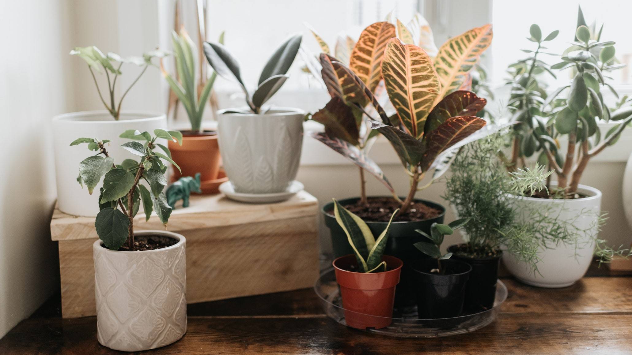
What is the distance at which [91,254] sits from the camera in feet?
2.87

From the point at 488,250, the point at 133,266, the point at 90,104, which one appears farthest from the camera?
the point at 90,104

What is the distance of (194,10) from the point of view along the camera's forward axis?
4.17ft

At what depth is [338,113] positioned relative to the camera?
93 cm

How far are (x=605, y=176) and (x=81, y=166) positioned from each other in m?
1.12

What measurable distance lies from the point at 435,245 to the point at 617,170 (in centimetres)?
65

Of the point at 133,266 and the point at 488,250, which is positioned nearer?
the point at 133,266

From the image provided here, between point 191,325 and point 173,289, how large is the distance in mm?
115

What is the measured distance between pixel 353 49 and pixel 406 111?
0.51 ft

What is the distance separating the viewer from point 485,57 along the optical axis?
127 centimetres

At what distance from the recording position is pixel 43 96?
94 centimetres

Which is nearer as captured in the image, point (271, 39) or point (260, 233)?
point (260, 233)

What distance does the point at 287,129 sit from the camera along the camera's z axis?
3.15 ft

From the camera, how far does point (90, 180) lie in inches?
27.2

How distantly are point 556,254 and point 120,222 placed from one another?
2.53ft

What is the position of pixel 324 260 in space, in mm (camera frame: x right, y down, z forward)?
(19, 189, 1186)

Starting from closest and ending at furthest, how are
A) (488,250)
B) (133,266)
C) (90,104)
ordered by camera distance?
(133,266) < (488,250) < (90,104)

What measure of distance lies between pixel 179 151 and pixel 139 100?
0.16 m

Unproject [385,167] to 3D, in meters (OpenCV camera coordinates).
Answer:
(0.16, -0.02, 1.22)

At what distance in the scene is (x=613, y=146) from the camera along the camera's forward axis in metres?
1.19

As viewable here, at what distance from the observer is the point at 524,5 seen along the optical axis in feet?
4.25

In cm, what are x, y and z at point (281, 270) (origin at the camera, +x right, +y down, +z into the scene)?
(-7, 18, 101)
